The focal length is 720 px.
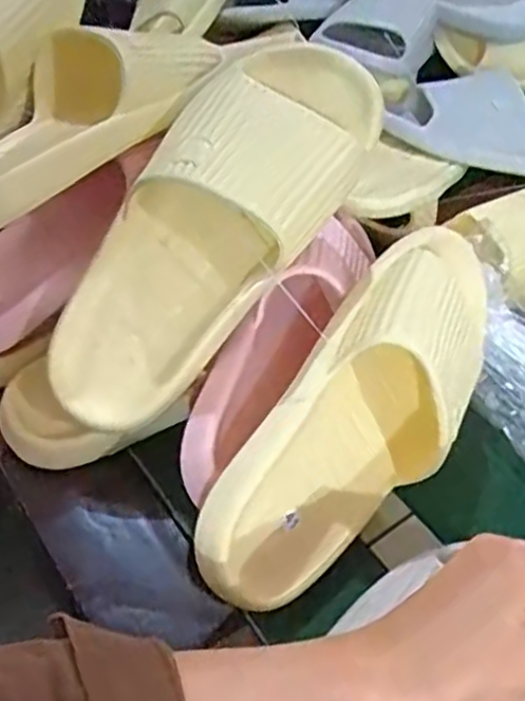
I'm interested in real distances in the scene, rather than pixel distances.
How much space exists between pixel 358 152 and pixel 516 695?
0.919ft

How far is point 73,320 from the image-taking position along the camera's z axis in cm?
42.0

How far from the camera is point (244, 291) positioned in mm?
413

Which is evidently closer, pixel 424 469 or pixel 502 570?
pixel 502 570

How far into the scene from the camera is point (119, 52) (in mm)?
416

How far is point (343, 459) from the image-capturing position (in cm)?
41.5

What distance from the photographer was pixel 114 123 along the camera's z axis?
1.338 ft

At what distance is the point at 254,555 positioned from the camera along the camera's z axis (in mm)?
378

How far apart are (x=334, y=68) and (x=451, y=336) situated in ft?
0.560

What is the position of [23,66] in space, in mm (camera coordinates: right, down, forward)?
(-158, -188, 460)

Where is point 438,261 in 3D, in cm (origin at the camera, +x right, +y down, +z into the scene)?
(10.8, -5.4, 44.0)

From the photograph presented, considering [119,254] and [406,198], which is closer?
[119,254]

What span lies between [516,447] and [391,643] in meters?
0.222

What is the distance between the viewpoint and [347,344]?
15.50 inches

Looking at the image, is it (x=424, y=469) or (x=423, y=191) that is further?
(x=423, y=191)

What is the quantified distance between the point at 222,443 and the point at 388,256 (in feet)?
0.511

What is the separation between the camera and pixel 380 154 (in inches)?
23.04

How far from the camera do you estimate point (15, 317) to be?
444 mm

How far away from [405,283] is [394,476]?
11.6 cm

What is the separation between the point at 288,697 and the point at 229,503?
98 millimetres

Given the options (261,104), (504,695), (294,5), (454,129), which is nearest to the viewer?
(504,695)

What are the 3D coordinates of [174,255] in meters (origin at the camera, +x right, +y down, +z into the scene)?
(-0.053, -0.058, 0.430)

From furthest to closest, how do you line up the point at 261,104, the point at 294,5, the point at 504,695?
the point at 294,5 > the point at 261,104 > the point at 504,695
